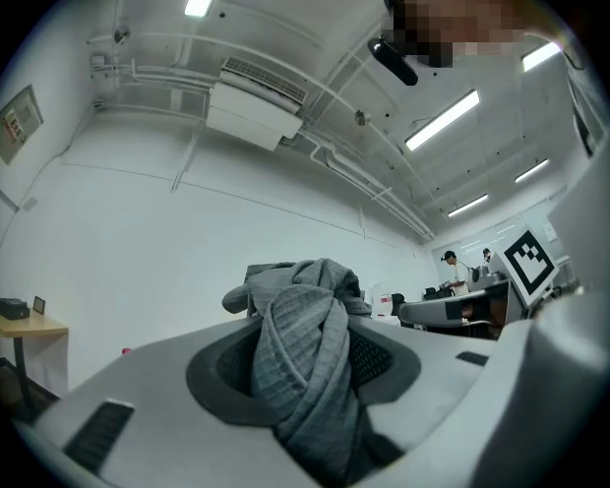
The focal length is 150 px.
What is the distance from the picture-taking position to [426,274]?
424.5 cm

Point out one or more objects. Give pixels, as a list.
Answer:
- cloth (309,366)

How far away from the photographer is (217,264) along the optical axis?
1138mm

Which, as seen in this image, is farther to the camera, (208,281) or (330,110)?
(330,110)

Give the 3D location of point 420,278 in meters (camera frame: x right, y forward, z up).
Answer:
(3.446, 3.736, -1.052)

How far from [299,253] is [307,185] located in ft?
3.615

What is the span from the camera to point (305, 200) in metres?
1.997

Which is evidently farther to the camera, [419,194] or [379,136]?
[419,194]

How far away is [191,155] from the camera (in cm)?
126.5

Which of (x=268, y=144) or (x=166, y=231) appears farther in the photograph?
(x=268, y=144)

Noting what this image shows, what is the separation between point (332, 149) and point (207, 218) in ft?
5.517

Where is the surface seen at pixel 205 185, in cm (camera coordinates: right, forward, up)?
(-99.4, 125.6, 58.2)

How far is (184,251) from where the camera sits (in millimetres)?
1008

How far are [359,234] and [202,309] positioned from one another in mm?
2381

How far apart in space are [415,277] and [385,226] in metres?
1.812

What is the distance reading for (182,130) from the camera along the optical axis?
1222 millimetres

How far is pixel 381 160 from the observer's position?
2885 mm

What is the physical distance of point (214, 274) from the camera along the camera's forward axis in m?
1.099
